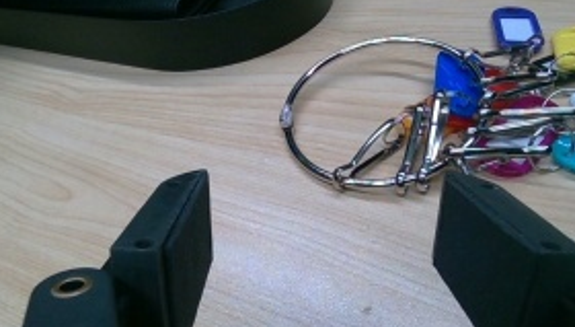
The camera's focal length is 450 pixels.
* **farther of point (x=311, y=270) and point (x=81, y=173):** point (x=81, y=173)
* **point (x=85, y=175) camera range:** 0.20 meters
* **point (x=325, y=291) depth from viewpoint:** 0.14 meters
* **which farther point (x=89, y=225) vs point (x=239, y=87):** point (x=239, y=87)
